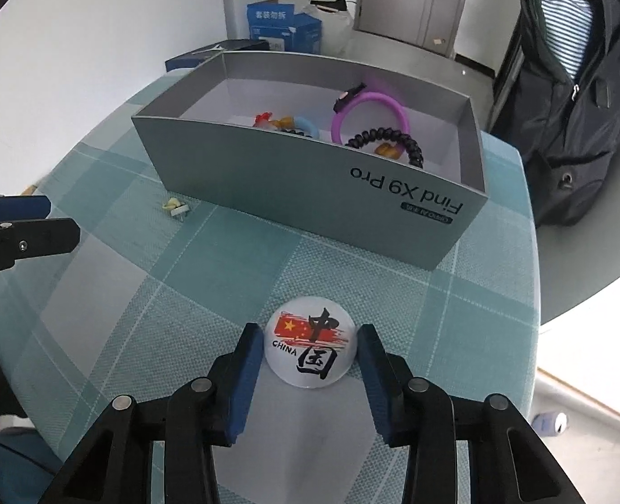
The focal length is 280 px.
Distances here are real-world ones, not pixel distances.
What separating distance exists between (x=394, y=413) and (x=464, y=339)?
0.256 feet

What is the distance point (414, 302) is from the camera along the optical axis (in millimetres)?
132

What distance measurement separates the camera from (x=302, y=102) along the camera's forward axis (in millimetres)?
183

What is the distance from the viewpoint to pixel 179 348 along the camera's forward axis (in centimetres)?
11.9

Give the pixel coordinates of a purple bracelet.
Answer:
(369,112)

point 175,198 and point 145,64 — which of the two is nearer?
point 175,198

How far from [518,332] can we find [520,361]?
1.7cm

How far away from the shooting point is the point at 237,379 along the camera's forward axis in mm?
79

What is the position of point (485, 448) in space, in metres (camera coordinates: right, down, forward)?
(0.047, 0.053, 0.049)

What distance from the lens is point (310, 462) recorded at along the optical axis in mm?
93

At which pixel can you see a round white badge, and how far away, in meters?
[308,343], 0.114 meters

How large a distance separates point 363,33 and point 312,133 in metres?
2.330

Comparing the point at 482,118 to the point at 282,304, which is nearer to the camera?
the point at 282,304

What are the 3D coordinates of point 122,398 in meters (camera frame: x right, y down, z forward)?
(-0.058, 0.045, 0.062)

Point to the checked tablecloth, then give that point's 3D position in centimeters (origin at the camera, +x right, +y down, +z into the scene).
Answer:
[196,307], at (-5.8, 2.8, 13.0)

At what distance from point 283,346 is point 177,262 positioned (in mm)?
77

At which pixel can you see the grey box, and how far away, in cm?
(304, 181), 12.0 cm

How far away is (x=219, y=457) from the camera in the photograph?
0.093 metres

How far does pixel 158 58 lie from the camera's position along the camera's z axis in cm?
74.2

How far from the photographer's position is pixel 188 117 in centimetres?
16.1
